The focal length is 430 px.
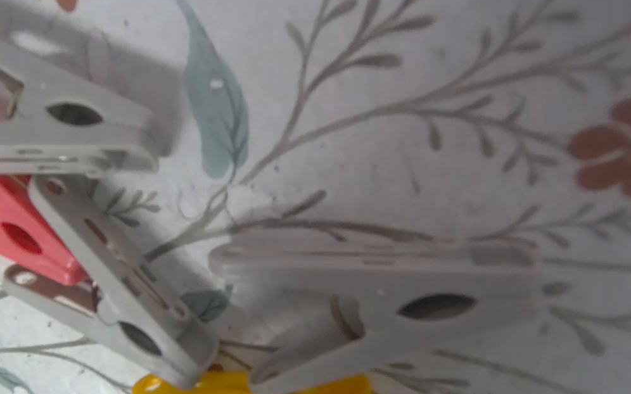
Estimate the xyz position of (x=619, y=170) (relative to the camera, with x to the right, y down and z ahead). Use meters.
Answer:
(0.045, -0.003, 0.080)

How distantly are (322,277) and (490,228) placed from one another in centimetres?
3.1

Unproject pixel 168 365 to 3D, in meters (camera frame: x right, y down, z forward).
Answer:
(-0.033, 0.035, 0.086)

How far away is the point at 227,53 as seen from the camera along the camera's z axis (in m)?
0.083

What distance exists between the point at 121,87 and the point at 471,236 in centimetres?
7.4

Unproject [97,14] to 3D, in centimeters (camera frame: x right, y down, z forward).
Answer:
(-4.5, -3.5, 8.5)

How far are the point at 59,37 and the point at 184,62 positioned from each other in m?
0.030

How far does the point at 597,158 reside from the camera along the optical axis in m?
0.080

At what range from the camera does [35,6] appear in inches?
3.40

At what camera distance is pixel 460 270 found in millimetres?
74

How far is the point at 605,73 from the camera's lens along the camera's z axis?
0.255ft

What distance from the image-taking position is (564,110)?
0.079m

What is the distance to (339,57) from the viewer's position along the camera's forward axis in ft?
0.267

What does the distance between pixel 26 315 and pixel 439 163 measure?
11.2cm

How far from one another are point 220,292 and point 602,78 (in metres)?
0.075

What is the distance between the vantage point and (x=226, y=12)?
0.269 ft

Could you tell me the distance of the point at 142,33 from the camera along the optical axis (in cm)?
8.5

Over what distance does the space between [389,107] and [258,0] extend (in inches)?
1.16
